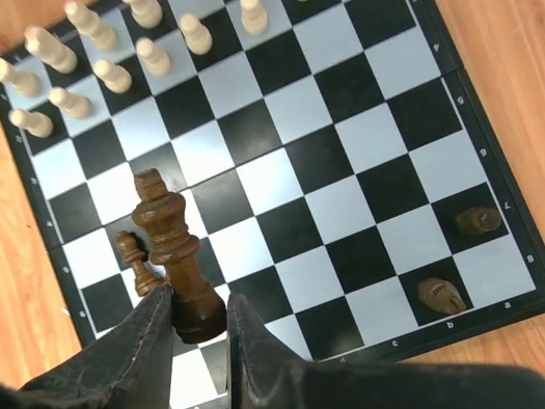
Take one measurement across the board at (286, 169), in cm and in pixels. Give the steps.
Physical size ≈ 27.9 cm
Endpoints: (50, 256), (478, 99)
Size in the image = √((478 − 50)² + (256 − 99)²) = 456 px
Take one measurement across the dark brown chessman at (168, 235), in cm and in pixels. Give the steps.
Physical size ≈ 5.3 cm
Endpoints: (144, 172), (209, 339)
Size in the image = √((209 − 144)² + (339 − 172)²) = 179 px
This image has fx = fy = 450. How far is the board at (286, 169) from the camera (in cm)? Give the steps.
Distance from the camera = focal length × physical size / size in the image = 450 × 27.9 / 456 = 27.5 cm
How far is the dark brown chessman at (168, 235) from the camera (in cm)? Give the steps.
Distance from the camera = focal length × physical size / size in the image = 450 × 5.3 / 179 = 13.3 cm
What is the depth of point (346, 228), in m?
0.261
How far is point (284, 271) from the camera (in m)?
0.268
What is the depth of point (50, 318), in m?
0.320
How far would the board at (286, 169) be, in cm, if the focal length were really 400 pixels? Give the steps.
Distance from the camera = focal length × physical size / size in the image = 400 × 27.9 / 456 = 24.5 cm
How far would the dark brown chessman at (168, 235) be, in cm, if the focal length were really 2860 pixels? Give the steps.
Distance from the camera = focal length × physical size / size in the image = 2860 × 5.3 / 179 = 84.7 cm
